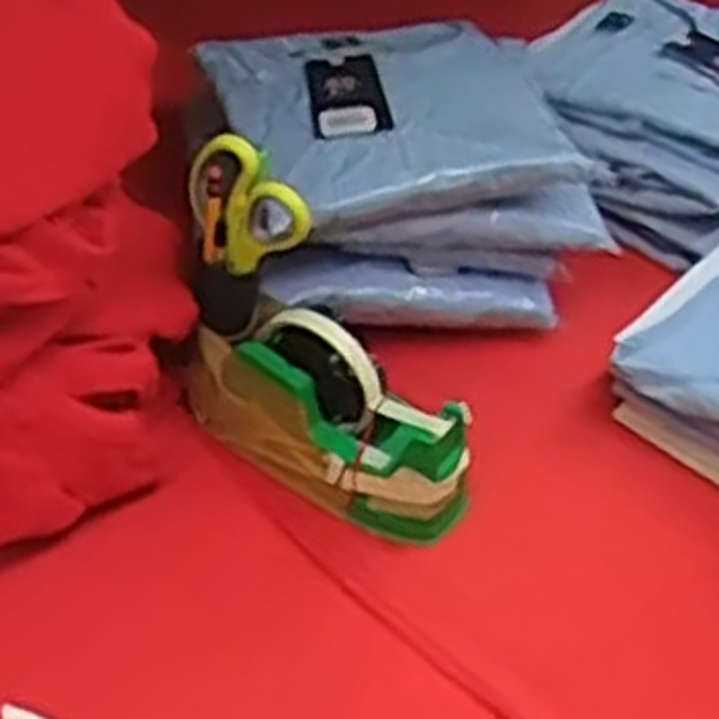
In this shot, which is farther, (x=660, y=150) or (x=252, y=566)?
(x=660, y=150)

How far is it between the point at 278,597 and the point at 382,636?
0.198 feet

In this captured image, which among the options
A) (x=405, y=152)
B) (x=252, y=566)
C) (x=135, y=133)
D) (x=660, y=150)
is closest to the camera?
(x=135, y=133)

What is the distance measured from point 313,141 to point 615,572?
320 mm

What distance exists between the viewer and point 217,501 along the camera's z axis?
79.1cm

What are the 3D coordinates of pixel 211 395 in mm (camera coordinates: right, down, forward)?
(-89, 21, 821)

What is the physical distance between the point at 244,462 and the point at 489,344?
0.618 ft

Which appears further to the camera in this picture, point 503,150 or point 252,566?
point 503,150

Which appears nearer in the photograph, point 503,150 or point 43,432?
point 43,432

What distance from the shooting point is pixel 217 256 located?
76.2 cm

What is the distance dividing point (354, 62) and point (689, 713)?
0.484 m

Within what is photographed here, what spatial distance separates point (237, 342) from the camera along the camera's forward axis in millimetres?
797

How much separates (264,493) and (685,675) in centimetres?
25.6

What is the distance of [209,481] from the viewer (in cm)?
80.3

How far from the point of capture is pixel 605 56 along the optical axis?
104.3 cm

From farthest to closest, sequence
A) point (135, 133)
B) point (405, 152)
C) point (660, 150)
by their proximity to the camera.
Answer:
point (660, 150) > point (405, 152) > point (135, 133)

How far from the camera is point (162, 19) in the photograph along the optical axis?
1.615m

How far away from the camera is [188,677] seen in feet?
2.313

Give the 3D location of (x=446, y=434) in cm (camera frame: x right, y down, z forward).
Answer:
(4.8, 4.1, 75.7)

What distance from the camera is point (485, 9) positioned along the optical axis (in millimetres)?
1682

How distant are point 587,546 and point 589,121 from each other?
14.14 inches

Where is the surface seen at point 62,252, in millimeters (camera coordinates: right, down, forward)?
(-144, -52, 661)

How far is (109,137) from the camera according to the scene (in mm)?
665
